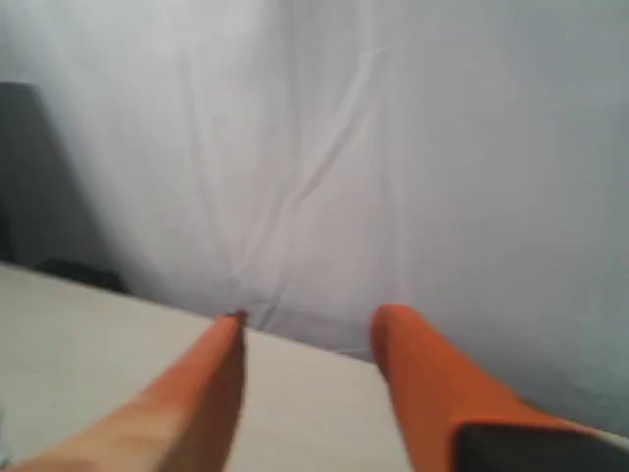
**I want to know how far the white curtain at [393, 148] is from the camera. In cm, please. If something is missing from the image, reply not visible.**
57.3

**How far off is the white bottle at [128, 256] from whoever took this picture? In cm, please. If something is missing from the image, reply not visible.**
not visible

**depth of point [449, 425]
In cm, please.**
7.5

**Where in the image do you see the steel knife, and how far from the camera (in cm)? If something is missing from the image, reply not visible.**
not visible

